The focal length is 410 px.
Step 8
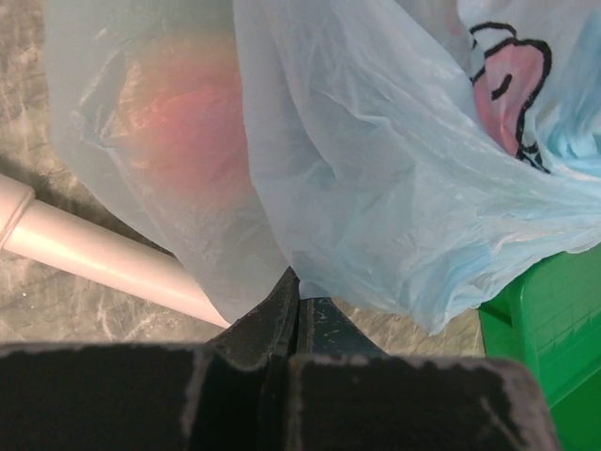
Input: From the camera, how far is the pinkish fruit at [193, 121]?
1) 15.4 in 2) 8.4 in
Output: 2) 8.4 in
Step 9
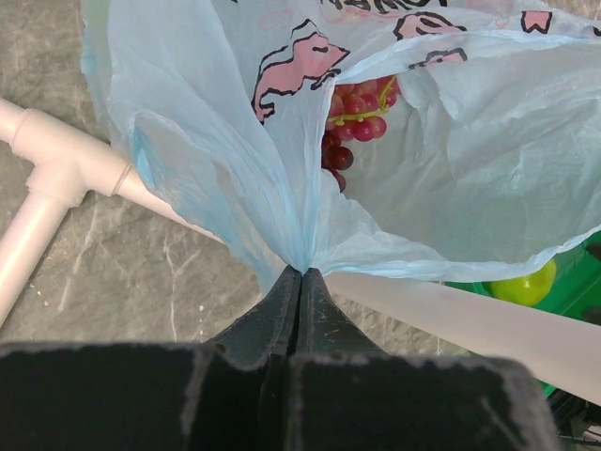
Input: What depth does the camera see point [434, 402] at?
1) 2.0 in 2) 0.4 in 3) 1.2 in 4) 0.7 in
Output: 3) 1.2 in
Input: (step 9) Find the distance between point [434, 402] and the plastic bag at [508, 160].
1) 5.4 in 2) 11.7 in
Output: 2) 11.7 in
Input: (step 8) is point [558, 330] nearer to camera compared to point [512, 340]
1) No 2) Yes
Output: 1) No
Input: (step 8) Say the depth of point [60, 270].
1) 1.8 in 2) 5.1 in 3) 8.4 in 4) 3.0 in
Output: 3) 8.4 in
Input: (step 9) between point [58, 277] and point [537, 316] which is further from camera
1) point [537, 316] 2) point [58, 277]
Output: 2) point [58, 277]
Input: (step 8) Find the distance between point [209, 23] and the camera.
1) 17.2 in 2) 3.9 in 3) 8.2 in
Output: 3) 8.2 in
